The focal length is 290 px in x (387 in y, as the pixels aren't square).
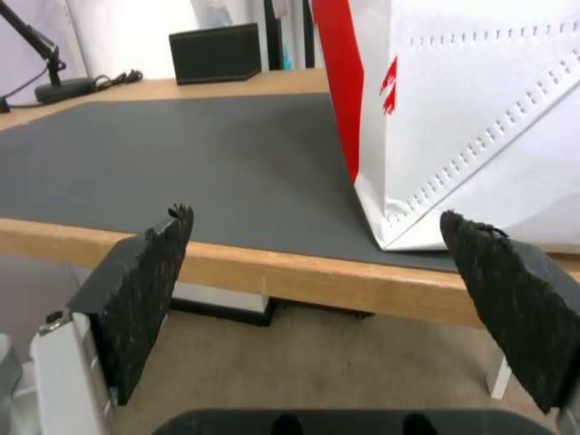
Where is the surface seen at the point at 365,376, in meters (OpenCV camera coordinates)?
(0.258, 0.412, 1.006)

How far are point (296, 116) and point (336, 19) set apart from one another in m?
0.25

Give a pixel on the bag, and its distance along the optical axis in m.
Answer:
(483, 109), 0.177 m

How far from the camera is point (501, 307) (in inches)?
3.52

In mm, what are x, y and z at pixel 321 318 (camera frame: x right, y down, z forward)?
(128, 313, 1206)

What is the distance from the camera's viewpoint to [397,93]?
19.0 centimetres

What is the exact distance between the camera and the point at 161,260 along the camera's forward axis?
3.96 inches

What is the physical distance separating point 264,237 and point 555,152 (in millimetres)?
193

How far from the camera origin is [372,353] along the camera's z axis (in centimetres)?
106.5

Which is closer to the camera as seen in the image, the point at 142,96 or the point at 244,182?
the point at 244,182

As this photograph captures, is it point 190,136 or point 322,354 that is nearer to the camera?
point 190,136

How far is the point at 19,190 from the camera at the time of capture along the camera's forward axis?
34.9cm

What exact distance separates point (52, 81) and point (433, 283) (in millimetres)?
1046

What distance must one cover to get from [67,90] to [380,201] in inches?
35.82

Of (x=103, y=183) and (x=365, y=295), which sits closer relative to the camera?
(x=365, y=295)

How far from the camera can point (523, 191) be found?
0.600 ft

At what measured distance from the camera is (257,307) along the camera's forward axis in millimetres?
1206

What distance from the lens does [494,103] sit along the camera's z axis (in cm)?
17.4
